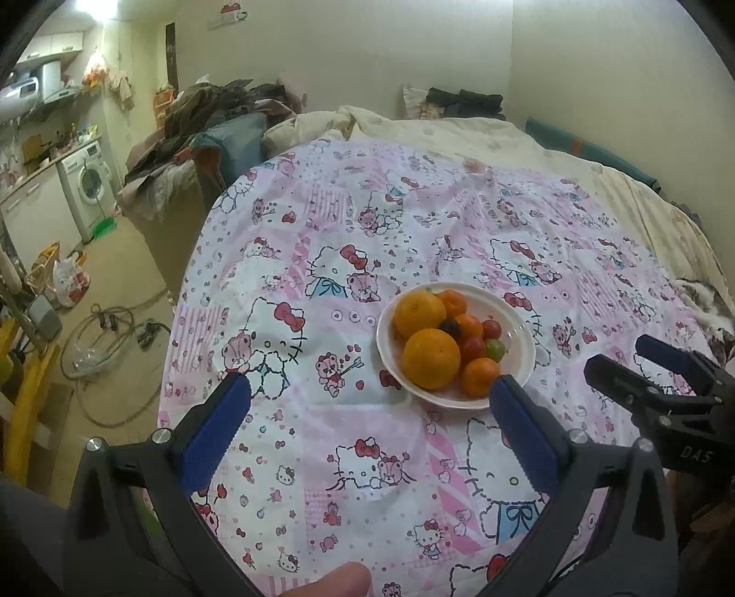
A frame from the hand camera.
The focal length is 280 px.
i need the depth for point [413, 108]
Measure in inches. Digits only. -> 53.8
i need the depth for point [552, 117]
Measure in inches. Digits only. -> 43.4
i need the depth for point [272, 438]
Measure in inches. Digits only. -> 9.0
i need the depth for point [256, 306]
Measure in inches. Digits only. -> 13.2
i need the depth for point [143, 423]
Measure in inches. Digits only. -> 25.1
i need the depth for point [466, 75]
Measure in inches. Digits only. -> 50.7
